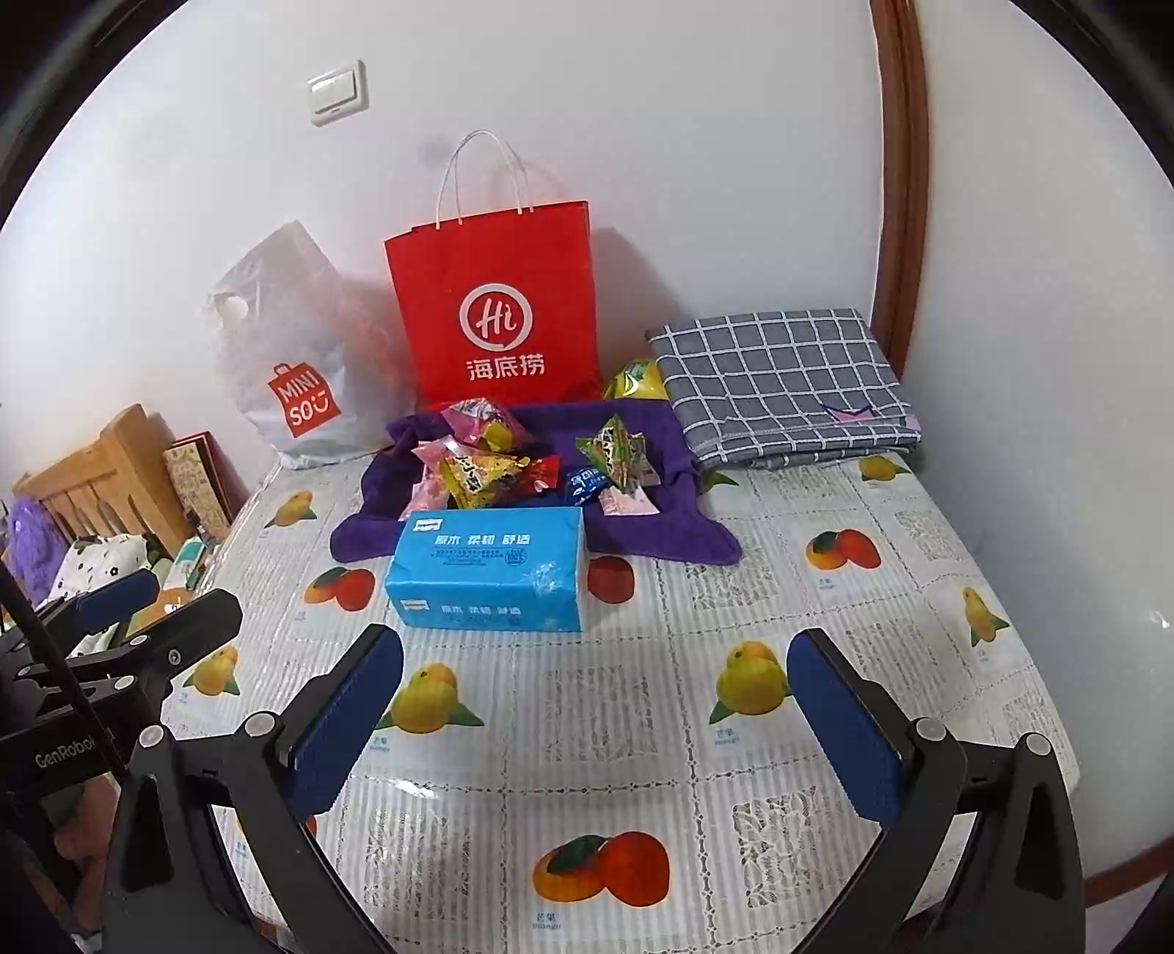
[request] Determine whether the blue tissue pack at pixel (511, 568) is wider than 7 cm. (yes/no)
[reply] Yes
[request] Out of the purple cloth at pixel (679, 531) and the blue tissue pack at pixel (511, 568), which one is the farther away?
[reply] The purple cloth
